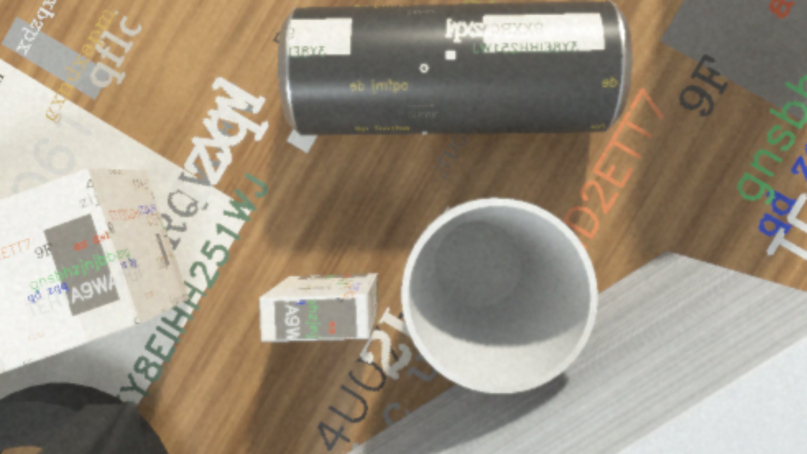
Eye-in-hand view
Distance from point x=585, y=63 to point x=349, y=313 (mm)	128 mm
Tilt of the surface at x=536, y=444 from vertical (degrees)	0 degrees
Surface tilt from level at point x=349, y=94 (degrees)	30 degrees
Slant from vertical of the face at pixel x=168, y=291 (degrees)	0 degrees
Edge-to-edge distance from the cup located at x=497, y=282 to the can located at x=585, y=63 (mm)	29 mm
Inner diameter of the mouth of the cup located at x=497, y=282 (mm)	59 mm
